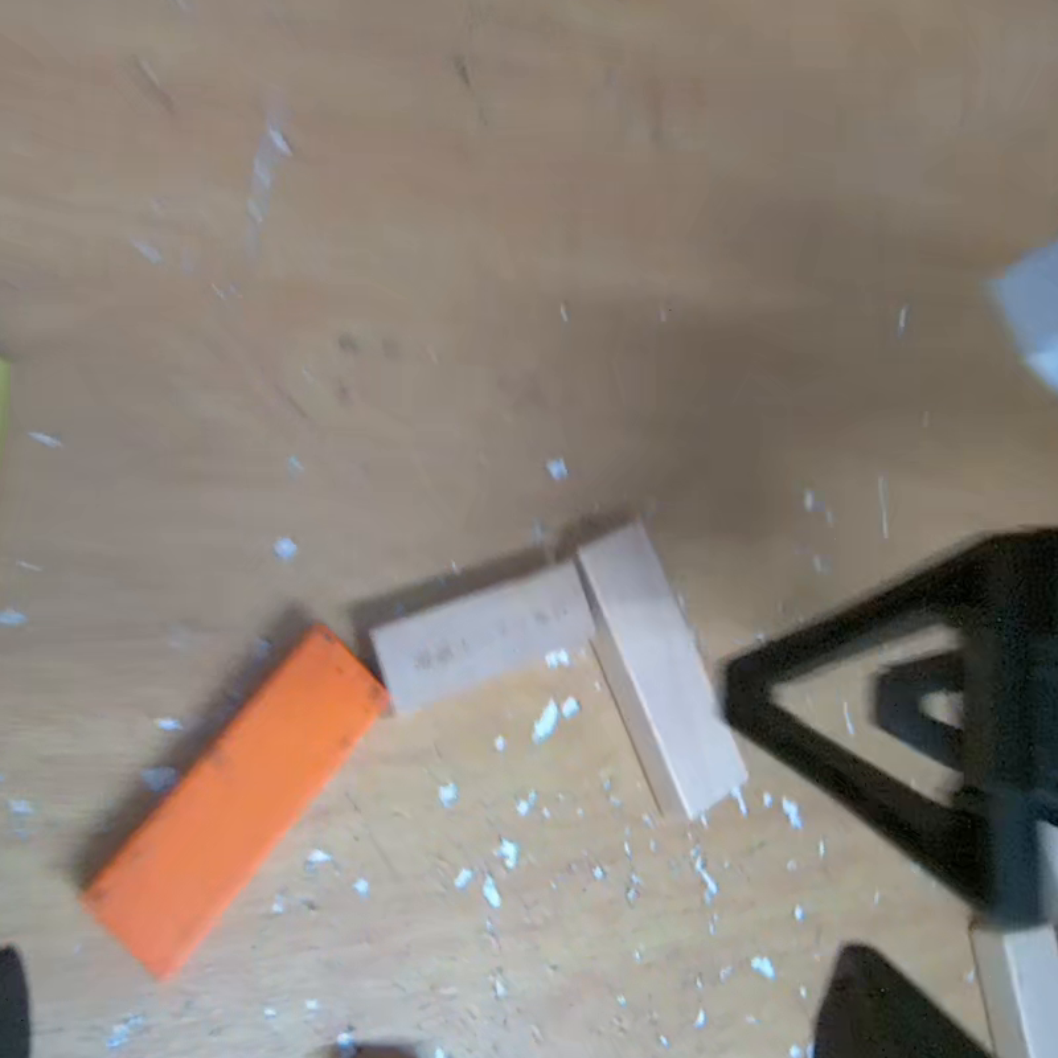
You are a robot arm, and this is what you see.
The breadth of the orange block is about 1.2 in.
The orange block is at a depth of 9.3 in.
